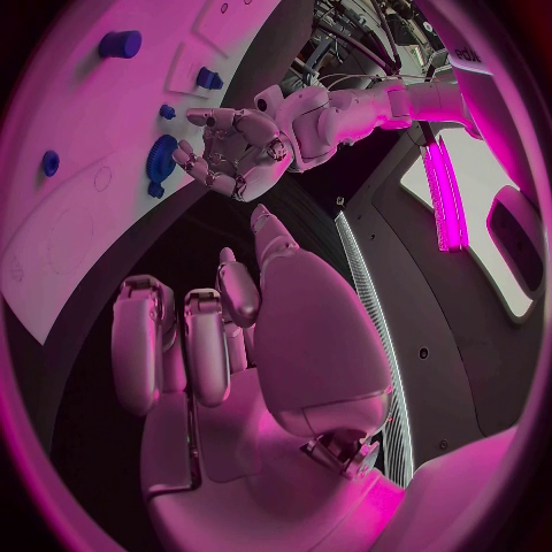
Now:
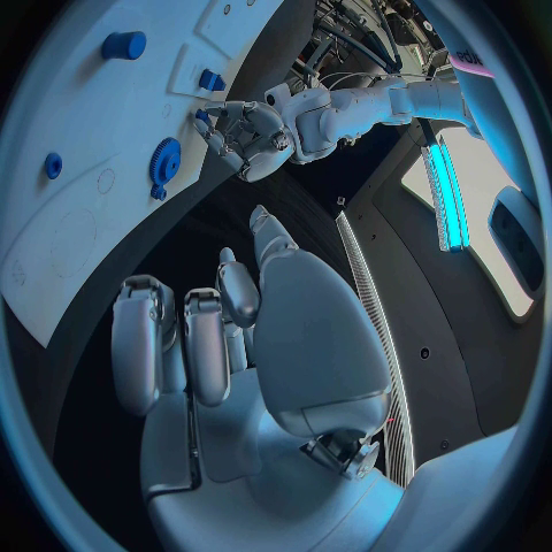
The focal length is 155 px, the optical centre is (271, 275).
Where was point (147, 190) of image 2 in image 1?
[144, 187]
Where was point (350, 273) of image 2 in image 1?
[349, 273]
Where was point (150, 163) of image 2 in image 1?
[146, 161]
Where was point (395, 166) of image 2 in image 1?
[394, 166]
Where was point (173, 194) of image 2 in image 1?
[171, 192]
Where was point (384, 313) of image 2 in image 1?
[383, 313]
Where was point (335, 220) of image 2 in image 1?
[334, 220]
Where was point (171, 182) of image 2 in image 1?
[169, 180]
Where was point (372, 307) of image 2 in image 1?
[371, 307]
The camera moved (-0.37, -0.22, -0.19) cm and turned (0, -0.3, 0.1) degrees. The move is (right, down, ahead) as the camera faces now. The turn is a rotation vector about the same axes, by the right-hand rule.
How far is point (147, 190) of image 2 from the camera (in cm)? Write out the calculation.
Match in image 1: (144, 187)
Lens distortion: too large to triangulate
Depth ≈ 17.6 cm
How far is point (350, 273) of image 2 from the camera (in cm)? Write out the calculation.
Match in image 1: (349, 273)
Lens distortion: too large to triangulate
Depth ≈ 204.6 cm
